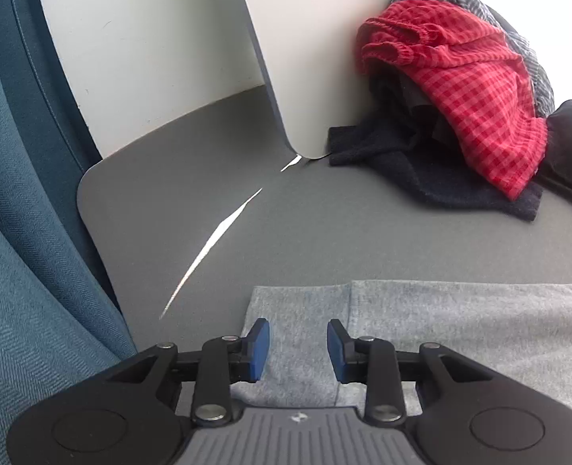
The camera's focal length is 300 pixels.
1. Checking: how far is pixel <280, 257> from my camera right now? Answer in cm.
Looks like 27.6 cm.
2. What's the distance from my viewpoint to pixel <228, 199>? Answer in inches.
Close to 14.1 in.
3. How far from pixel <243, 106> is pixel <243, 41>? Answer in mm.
It comes to 94 mm.
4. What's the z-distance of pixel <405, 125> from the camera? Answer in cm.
Pixel <405, 125> sits about 33.0 cm away.
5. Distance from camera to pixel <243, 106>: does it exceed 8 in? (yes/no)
yes
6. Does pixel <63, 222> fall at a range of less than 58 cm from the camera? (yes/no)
yes
